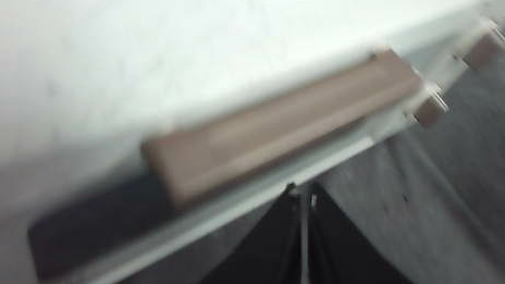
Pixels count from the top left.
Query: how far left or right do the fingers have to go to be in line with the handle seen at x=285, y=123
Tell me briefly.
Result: My estimate is 0.8 cm to the left.
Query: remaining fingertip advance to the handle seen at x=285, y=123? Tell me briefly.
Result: Estimated 6.8 cm.
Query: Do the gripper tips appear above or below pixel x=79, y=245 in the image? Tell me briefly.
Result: The gripper tips appear above pixel x=79, y=245 in the image.
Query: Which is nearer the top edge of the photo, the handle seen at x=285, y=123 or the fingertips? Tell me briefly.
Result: The handle seen at x=285, y=123 is nearer the top of the photo than the fingertips.
